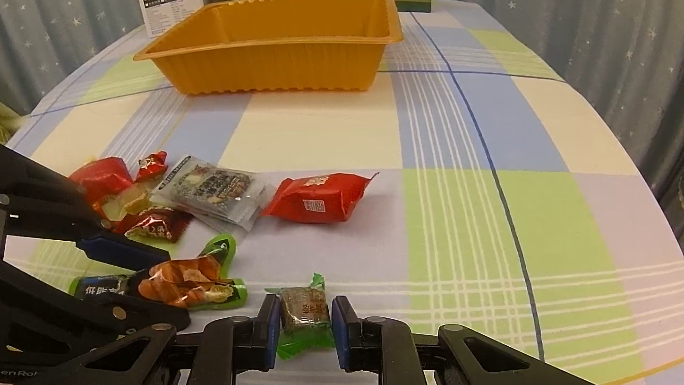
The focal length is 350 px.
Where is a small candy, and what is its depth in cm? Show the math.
Pixel: (329, 198)
Edge pixels: (319, 176), (319, 223)
Apparent size = 223 - 176 = 47 px
Physical size ~ 2.8 cm
Depth = focal length * physical size / apparent size = 350 * 2.8 / 47 = 20.9 cm
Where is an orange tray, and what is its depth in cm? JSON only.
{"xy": [326, 40], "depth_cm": 27.3}
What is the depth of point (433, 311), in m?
0.175
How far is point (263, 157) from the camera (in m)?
0.280
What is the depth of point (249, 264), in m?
0.210
